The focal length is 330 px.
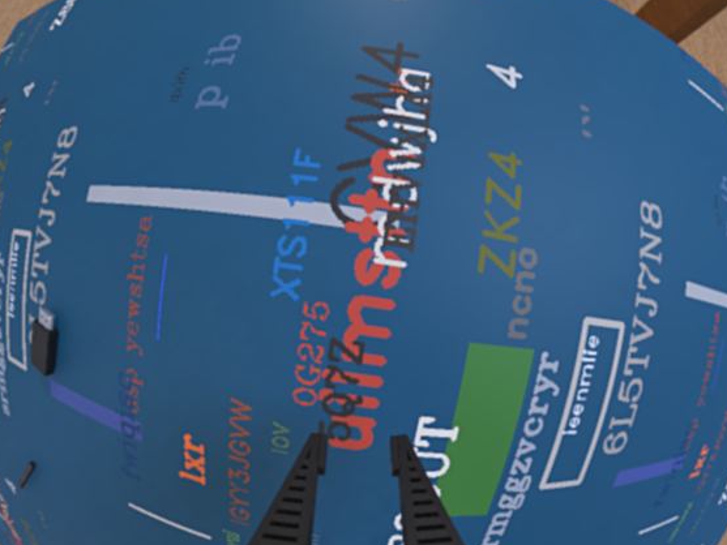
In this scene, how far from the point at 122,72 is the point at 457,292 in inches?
10.18

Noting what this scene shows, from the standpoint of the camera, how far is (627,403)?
147 mm

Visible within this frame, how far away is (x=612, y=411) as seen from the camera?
147 millimetres

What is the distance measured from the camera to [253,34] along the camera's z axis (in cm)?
15.5

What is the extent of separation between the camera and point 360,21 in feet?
0.509

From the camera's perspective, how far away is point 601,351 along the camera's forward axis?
0.487 feet

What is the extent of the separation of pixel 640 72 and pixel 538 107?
126 millimetres

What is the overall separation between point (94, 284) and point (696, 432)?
0.448 meters

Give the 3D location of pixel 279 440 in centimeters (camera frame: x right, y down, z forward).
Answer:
(-4.2, 8.4, 14.8)

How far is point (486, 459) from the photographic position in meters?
0.147

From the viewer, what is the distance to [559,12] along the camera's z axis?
15.6cm

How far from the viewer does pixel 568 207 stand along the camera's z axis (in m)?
0.151

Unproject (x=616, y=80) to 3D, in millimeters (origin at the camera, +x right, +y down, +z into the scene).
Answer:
(176, -136, 154)

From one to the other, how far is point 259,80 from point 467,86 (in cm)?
11.4

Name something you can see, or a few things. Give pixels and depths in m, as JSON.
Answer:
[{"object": "plug", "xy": [45, 343], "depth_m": 0.138}]
